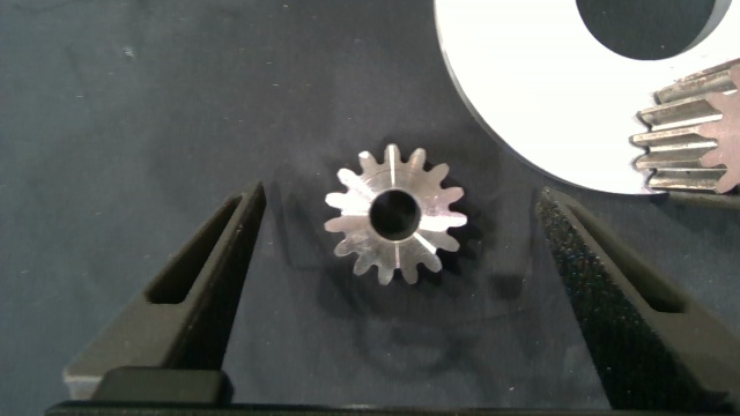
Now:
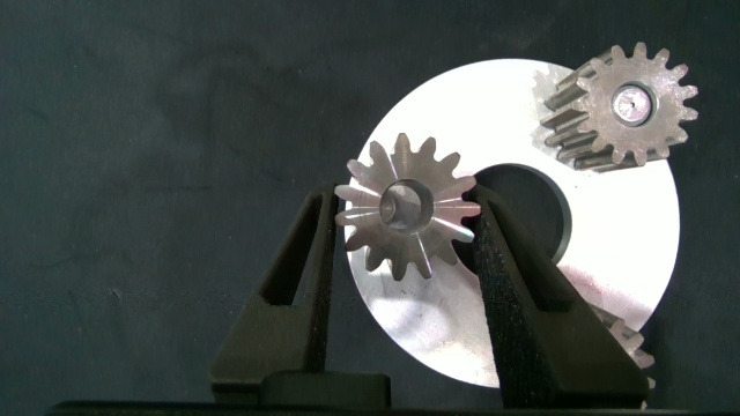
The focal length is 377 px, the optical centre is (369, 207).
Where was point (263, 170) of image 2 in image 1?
out of view
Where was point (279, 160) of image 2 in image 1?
out of view
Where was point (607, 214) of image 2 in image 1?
out of view
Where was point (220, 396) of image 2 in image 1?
on the gripper
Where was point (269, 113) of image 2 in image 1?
out of view
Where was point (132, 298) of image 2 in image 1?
[149, 61]
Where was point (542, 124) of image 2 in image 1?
out of view
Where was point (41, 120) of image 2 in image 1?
out of view
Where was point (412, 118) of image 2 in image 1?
out of view
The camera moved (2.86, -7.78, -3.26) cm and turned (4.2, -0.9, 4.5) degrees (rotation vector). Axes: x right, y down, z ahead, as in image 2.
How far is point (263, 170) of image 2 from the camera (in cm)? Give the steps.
In image 1: out of view, so can't triangulate
Depth by eye ~ 16.7 cm
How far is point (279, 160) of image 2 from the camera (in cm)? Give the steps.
In image 1: out of view, so can't triangulate
Depth by eye ~ 16.6 cm
